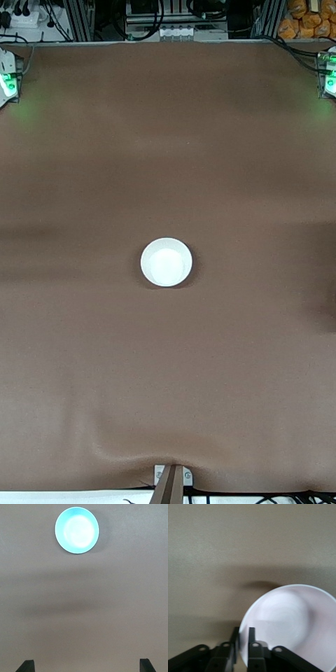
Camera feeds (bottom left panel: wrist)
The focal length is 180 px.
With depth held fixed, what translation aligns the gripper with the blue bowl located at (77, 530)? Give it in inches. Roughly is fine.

2 inches left; 8 inches up

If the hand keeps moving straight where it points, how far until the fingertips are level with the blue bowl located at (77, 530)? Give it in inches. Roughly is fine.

Approx. 15 inches

